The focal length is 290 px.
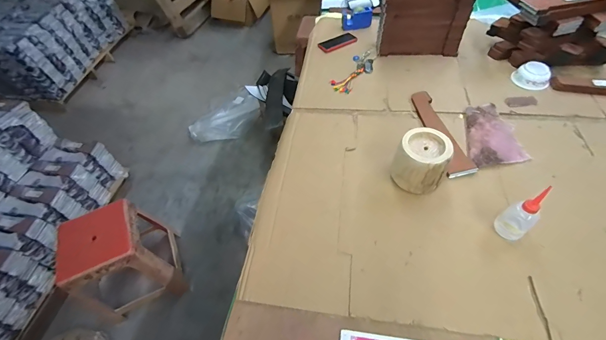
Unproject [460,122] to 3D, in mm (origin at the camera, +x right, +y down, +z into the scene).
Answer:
(502, -150, 943)

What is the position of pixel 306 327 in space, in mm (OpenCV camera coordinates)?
(7, 340, 634)

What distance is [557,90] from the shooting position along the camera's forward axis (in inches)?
39.73

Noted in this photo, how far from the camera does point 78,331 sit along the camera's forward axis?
1.257 metres

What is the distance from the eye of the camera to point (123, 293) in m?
1.348

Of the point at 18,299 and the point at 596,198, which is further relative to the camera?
the point at 18,299

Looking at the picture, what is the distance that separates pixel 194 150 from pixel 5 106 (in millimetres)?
906

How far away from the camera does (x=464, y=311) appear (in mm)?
628

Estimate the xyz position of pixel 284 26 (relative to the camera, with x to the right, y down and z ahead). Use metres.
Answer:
(-0.152, -1.135, 2.315)

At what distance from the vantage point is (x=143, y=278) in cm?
139.1

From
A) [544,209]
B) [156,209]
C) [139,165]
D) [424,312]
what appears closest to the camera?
[424,312]

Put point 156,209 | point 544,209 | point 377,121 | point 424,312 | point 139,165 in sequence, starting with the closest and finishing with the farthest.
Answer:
point 424,312 < point 544,209 < point 377,121 < point 156,209 < point 139,165

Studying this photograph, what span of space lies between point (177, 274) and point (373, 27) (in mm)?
1496

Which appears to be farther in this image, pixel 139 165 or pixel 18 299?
pixel 139 165

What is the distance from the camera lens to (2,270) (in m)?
1.123

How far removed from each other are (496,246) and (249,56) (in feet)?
7.294

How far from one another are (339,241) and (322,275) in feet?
0.311

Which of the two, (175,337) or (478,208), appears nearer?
(478,208)

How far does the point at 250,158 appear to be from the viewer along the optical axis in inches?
72.41

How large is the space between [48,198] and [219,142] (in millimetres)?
905

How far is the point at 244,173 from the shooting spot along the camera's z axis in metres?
1.774

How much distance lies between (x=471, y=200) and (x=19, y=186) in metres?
1.833

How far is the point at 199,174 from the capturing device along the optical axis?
176.1cm
